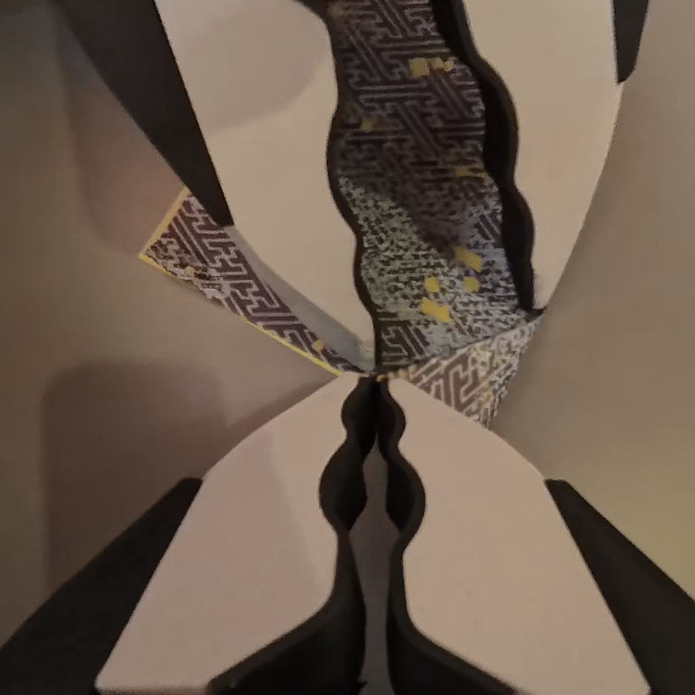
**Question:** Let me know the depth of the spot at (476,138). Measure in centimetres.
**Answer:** around 17.5 cm

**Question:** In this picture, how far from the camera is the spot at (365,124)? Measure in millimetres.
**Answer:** around 180 mm

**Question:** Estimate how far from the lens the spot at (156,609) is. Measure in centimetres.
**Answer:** around 6.9 cm

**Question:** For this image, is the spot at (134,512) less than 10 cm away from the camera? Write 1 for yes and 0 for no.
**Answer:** 0

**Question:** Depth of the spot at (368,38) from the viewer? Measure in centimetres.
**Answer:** around 18.7 cm

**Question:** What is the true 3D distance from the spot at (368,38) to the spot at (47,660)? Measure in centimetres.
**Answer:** around 18.2 cm

